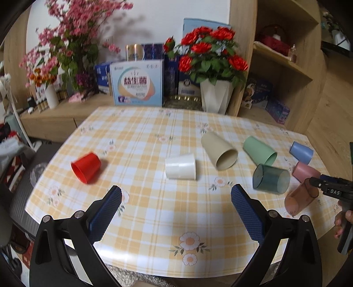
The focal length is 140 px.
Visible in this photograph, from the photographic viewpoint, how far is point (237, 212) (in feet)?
0.849

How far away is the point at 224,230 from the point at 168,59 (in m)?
0.798

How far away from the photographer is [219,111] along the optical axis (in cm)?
61.5

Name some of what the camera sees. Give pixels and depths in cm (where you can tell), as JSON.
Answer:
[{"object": "checked table", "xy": [154, 221], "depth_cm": 24.2}, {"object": "red cup", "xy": [86, 168], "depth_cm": 26.9}, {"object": "wooden shelf", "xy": [282, 66]}, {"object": "white cup", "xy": [180, 169], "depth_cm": 29.1}]

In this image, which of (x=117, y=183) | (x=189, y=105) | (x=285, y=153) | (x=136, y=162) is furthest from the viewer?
(x=189, y=105)

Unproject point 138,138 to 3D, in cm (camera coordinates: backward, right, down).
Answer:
(-43.7, -12.3, -2.8)

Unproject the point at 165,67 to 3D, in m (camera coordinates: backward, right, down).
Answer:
(-0.675, -0.060, -0.447)

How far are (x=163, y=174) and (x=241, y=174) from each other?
21.6cm

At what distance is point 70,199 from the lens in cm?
24.4

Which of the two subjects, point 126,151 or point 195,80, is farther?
point 195,80

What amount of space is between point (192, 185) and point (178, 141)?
166 mm

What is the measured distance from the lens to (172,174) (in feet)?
0.980

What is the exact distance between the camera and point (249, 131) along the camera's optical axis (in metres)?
0.516

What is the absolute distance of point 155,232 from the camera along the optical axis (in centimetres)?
22.5

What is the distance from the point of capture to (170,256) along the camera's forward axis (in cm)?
18.9

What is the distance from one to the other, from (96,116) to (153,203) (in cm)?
49.1

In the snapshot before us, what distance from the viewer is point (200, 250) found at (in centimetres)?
19.8
